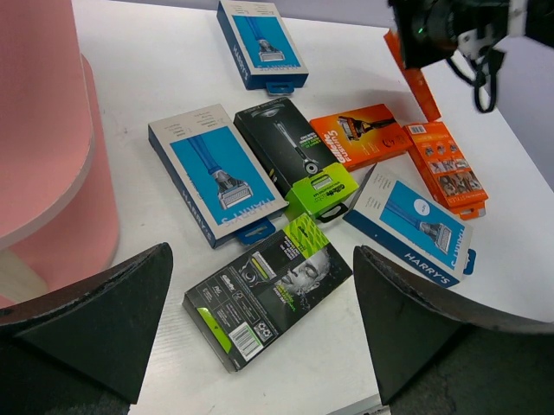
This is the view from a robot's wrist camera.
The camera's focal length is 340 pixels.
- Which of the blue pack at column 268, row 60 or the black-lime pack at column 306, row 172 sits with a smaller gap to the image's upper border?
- the blue pack
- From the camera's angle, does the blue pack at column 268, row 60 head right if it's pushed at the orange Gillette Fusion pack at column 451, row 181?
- yes
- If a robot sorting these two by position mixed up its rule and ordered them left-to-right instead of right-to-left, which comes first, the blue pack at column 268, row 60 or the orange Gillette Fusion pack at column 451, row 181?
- the blue pack
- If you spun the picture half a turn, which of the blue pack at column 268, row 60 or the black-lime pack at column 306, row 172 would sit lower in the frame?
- the blue pack
